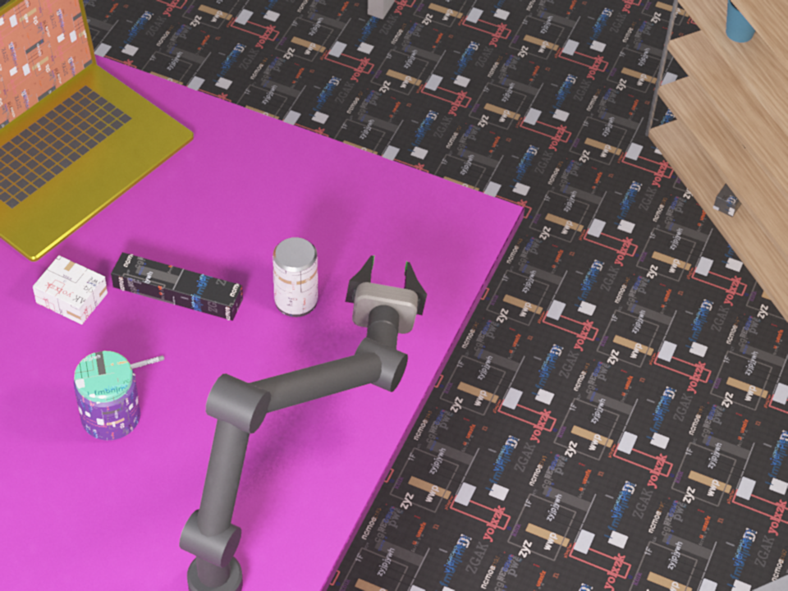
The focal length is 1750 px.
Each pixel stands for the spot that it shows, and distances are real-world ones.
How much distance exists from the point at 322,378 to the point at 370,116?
5.101ft

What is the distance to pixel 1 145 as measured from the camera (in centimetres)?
286.7

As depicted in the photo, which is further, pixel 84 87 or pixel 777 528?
pixel 777 528

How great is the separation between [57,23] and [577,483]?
1.246 metres

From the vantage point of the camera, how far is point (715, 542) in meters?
3.166

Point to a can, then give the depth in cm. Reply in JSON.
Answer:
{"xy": [295, 277], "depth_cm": 260.5}

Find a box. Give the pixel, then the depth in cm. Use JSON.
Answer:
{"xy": [70, 290], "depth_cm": 265.5}

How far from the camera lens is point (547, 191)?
11.997 ft

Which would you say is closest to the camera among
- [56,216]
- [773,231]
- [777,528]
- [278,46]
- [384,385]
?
[384,385]

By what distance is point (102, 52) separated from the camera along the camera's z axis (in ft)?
12.661

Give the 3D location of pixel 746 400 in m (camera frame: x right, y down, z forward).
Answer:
(0.674, 0.202, 3.355)

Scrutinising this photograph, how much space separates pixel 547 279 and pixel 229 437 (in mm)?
1430

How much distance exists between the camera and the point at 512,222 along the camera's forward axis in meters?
2.817

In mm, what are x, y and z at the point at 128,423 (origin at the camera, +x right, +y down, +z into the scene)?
(-383, 184, 2527)

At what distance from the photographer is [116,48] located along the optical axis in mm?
3870

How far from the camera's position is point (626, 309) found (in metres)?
3.477

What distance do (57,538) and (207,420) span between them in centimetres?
27.9

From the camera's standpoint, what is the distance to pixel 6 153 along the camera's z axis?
285.6 cm

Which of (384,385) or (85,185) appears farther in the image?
(85,185)
